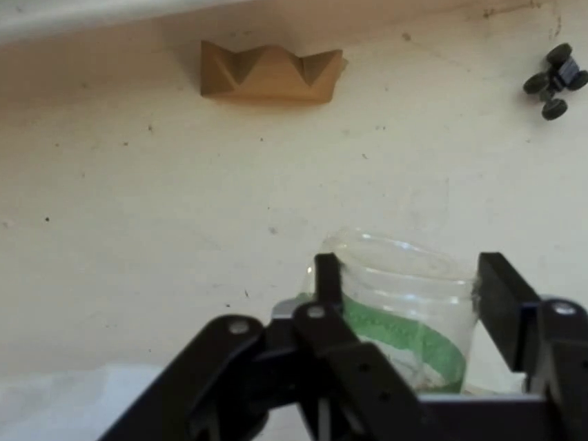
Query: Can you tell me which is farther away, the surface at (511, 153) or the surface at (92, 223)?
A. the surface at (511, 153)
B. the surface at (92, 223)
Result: A
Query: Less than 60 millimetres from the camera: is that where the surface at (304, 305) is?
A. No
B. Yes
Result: A
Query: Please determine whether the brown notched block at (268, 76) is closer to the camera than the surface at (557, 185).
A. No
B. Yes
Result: B
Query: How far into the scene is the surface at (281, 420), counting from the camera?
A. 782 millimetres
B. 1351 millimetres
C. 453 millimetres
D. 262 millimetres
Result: D
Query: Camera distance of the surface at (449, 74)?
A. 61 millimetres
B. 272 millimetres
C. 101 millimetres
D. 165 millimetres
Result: B
